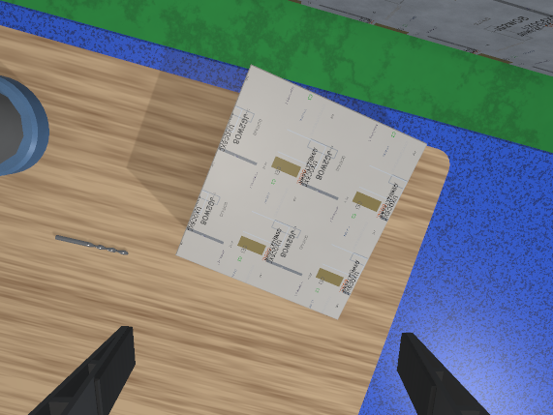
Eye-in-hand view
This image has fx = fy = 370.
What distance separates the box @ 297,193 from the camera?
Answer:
Close to 0.293m.
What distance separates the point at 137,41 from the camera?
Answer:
Close to 0.324m.
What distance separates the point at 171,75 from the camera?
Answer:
Close to 0.330m.
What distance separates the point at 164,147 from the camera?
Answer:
Close to 0.344m.
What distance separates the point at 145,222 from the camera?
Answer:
Close to 0.361m.
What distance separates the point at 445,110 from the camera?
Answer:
Close to 1.136m.
